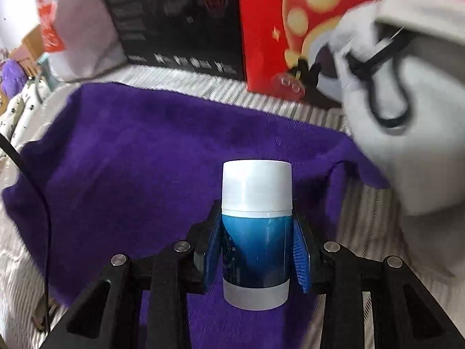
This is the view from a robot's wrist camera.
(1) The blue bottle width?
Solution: Around 3.4 centimetres across.
